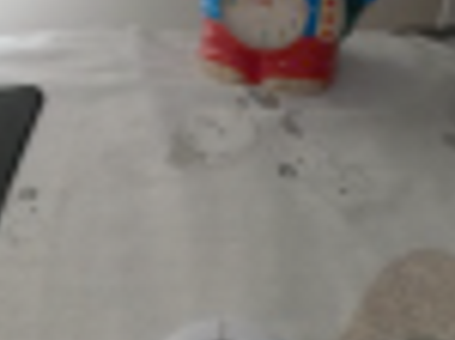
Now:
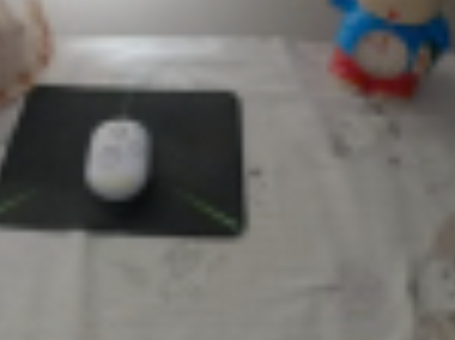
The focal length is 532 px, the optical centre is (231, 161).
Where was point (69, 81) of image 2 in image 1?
out of view
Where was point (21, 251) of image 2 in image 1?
out of view
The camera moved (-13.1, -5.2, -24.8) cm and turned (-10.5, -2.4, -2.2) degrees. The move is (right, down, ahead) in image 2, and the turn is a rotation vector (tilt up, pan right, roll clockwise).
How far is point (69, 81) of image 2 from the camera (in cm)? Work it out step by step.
Same point in image 1: out of view, so can't triangulate
Depth by eye ≈ 61.8 cm
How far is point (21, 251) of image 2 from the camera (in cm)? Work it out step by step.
Same point in image 1: out of view, so can't triangulate
Depth by eye ≈ 45.0 cm
